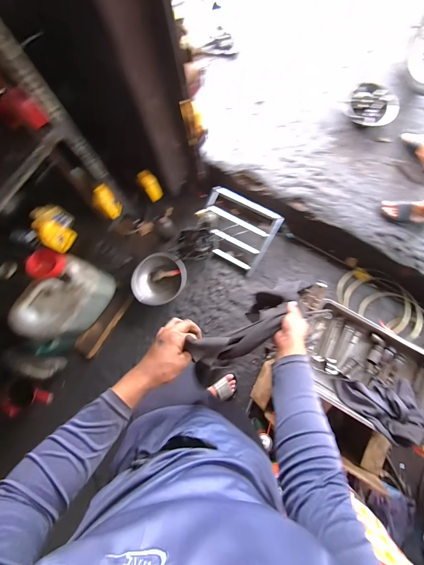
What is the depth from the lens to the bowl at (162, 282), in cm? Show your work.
Opposite edges: (130, 279), (186, 279)
True span parallel to the image plane ≈ 31.8 cm
Span in pixels = 186 - 130 = 56 px
Focal length ≈ 250 px
Distance from the camera = focal length × true span / span in pixels = 250 × 31.8 / 56 = 142.0 cm
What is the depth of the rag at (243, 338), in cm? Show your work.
Opposite edges: (194, 370), (287, 298)
True span parallel to the image plane ≈ 26.4 cm
Span in pixels = √((287 - 194)² + (370 - 298)²) = 118 px
Distance from the camera = focal length × true span / span in pixels = 250 × 26.4 / 118 = 55.9 cm
